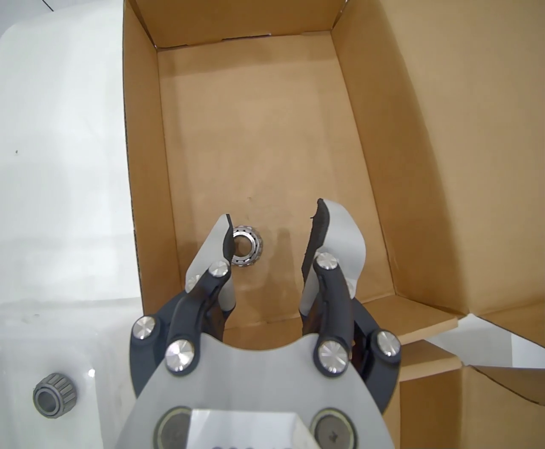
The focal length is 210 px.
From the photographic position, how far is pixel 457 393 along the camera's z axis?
118mm

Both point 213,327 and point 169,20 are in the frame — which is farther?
point 169,20

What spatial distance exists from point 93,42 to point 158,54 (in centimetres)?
8.8

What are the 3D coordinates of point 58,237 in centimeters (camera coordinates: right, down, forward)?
(-20.2, 1.8, 18.9)

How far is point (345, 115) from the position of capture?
8.15 inches

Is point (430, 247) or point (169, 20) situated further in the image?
point (169, 20)

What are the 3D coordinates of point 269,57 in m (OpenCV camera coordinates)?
(0.004, -0.175, 0.213)

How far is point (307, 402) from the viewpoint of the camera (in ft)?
0.161

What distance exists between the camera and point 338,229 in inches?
3.76

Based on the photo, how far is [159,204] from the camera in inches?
6.64

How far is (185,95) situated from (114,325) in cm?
23.4

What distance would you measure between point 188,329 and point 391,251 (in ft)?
0.592

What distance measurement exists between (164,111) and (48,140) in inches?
5.05

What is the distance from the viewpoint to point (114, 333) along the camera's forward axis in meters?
0.179

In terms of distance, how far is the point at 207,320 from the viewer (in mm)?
74

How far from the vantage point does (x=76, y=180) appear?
7.72 inches

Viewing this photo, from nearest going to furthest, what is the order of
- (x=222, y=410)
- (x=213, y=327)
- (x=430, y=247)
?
1. (x=222, y=410)
2. (x=213, y=327)
3. (x=430, y=247)

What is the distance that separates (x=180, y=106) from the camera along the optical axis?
8.05 inches

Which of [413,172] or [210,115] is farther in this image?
[210,115]

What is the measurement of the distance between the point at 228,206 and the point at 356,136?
0.486 ft

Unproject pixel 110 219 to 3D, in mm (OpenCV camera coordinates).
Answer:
(-149, 1, 193)

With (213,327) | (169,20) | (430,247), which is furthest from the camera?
(169,20)
